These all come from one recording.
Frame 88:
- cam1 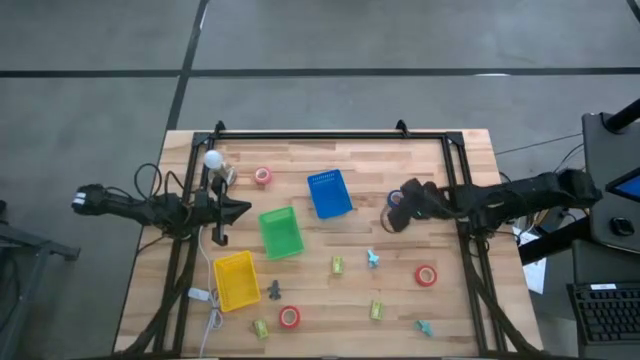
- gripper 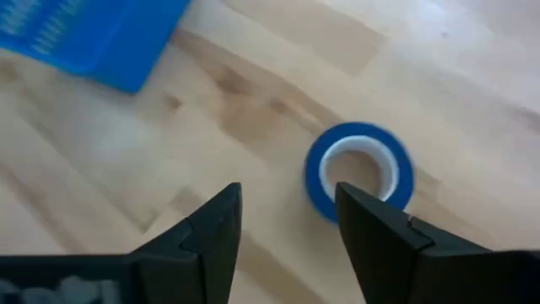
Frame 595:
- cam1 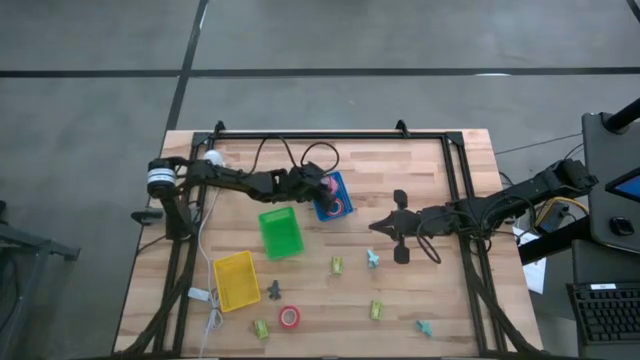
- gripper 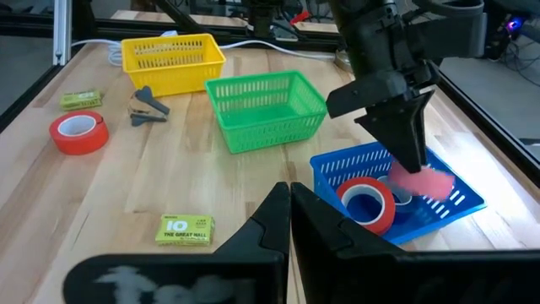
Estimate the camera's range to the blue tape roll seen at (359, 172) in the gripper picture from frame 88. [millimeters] 186 mm.
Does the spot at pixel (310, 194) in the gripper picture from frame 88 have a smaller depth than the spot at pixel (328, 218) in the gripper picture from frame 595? Nope.
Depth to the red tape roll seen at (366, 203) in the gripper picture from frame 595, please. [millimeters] 311 mm.
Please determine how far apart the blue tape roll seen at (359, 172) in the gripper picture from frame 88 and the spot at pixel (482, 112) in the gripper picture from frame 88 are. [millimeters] 95 mm.
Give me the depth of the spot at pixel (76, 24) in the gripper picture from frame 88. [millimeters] 239 mm.
